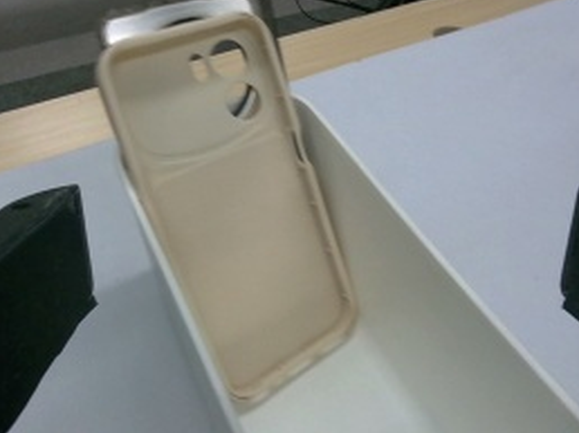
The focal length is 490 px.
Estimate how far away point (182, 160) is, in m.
0.221
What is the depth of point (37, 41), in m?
1.678
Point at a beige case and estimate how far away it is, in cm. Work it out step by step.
Location: (198, 106)
Edges: (174, 28), (290, 375)
Size in pixels = √((290 − 174)² + (375 − 28)²) = 366 px
Physical size ≈ 17.2 cm
Distance from the camera = focal length × physical size / size in pixels = 490 × 17.2 / 366 = 23.0 cm
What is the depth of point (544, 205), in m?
0.331
